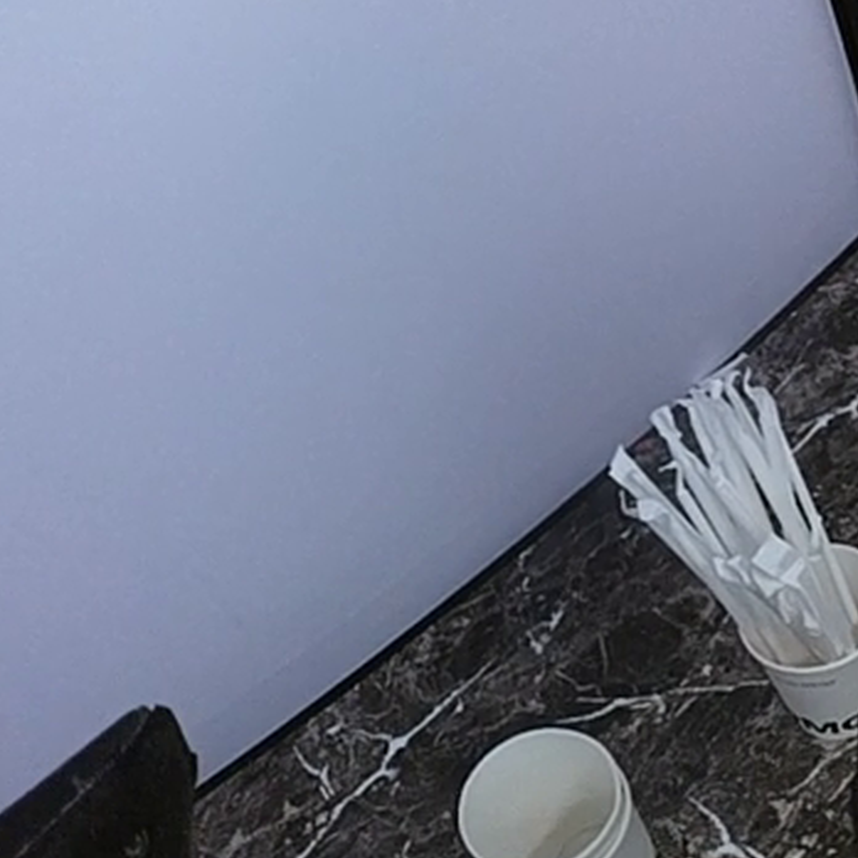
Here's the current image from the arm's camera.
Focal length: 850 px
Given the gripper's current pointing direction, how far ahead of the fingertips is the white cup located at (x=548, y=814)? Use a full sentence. The forward offset of the white cup located at (x=548, y=814) from the gripper's fingertips along the gripper's axis is 8.4 inches.
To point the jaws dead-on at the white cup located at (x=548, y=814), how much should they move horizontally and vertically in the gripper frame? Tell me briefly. Go 0.9 inches to the right and 13.9 inches down.
